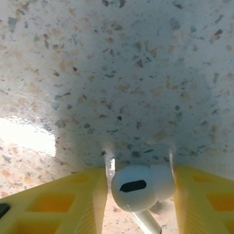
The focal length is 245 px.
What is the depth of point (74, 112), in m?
0.083
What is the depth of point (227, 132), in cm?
8.6
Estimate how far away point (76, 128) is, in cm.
8.6
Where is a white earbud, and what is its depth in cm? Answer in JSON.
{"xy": [137, 184], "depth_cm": 8.2}
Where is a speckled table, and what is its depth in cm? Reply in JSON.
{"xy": [134, 28], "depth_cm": 7.4}
